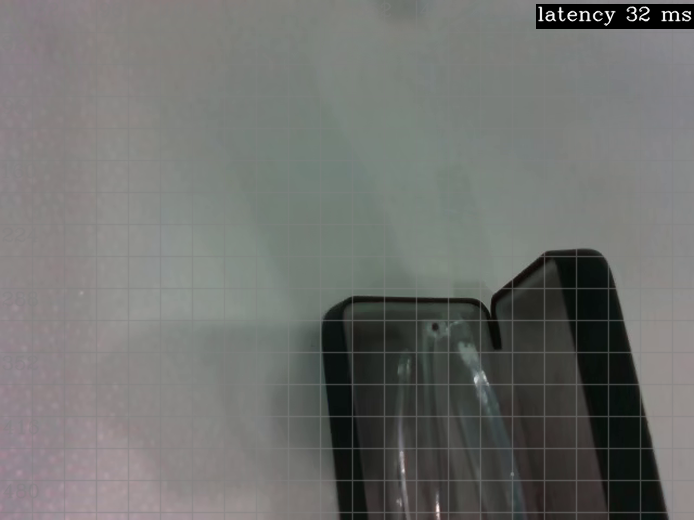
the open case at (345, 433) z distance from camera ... 21 centimeters
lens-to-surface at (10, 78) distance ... 20 centimeters
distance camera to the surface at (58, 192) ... 20 centimeters
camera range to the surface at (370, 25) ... 28 centimeters
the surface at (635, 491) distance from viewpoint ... 17 centimeters
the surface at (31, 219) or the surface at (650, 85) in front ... the surface at (31, 219)
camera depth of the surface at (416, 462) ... 22 centimeters
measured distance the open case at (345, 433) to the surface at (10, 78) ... 15 centimeters
